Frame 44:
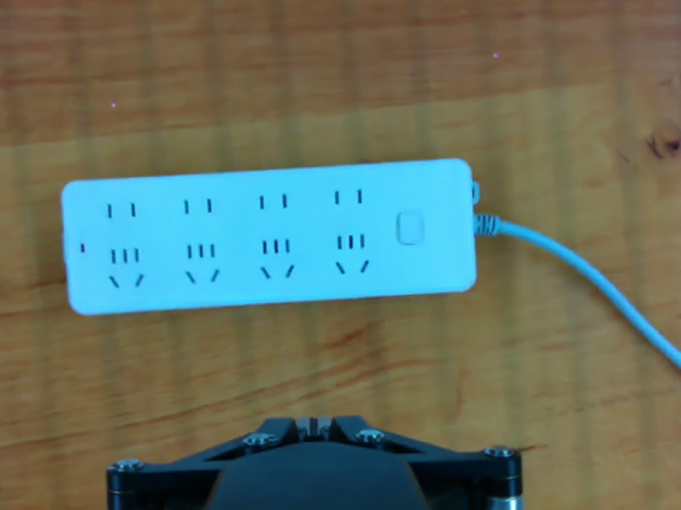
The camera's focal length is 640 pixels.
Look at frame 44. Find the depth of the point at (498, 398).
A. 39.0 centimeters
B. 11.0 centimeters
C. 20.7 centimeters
A. 39.0 centimeters
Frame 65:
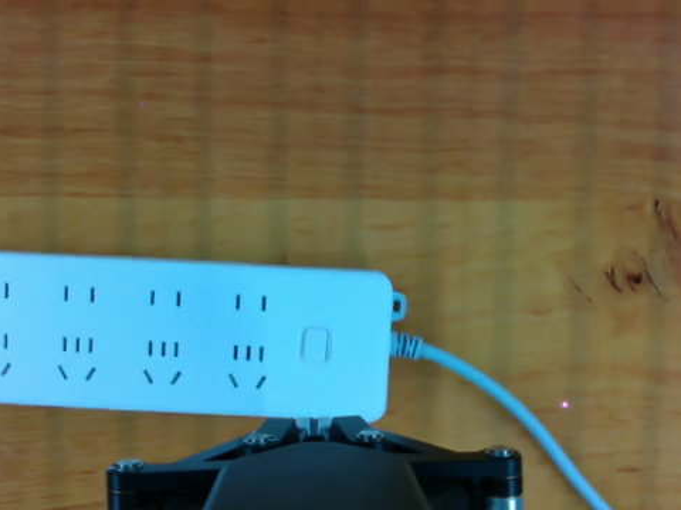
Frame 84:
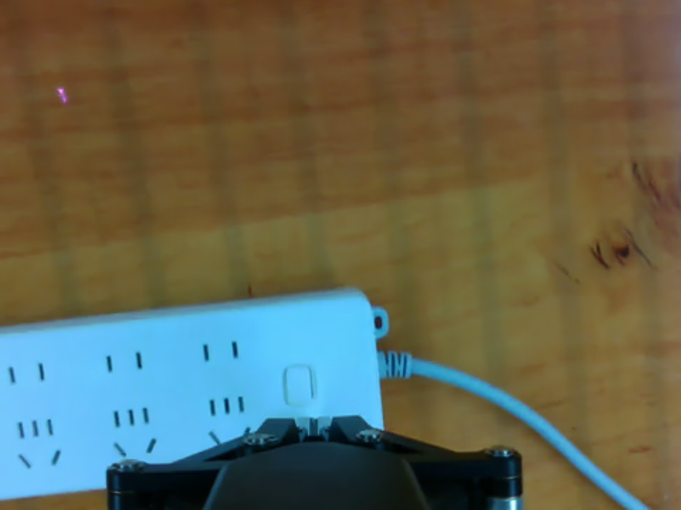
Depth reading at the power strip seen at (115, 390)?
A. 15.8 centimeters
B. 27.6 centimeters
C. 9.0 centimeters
B. 27.6 centimeters
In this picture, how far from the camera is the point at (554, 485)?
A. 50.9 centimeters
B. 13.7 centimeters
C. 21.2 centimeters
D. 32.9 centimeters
D. 32.9 centimeters
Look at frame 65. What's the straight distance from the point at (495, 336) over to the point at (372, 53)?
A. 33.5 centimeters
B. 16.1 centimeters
B. 16.1 centimeters
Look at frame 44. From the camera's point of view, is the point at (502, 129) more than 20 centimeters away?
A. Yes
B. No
A. Yes
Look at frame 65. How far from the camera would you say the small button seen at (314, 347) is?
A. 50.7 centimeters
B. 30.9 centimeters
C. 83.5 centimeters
B. 30.9 centimeters
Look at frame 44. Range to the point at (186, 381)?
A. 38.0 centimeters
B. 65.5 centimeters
A. 38.0 centimeters
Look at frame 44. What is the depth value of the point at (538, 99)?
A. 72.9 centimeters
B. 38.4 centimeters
B. 38.4 centimeters
